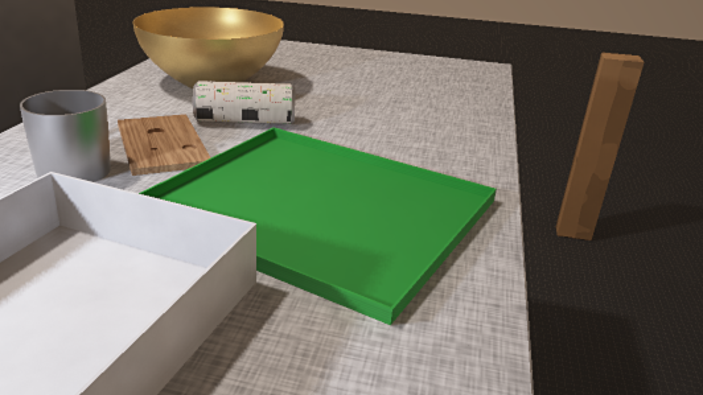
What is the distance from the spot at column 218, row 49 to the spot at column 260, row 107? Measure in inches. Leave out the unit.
5

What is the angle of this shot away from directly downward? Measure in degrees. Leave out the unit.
63

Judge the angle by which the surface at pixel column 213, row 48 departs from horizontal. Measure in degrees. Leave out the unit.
79

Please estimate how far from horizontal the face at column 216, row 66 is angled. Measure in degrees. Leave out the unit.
57

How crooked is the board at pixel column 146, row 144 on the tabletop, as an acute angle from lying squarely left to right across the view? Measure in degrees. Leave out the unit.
66

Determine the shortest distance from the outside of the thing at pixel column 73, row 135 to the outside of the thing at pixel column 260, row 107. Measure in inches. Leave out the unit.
6

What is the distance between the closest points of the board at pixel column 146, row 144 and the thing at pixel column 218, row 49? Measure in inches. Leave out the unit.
3

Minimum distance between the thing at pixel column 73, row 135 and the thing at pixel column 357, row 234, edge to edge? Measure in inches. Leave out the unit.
3

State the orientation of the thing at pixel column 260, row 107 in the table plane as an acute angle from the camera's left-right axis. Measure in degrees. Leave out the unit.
5

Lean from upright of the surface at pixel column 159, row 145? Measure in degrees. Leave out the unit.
89

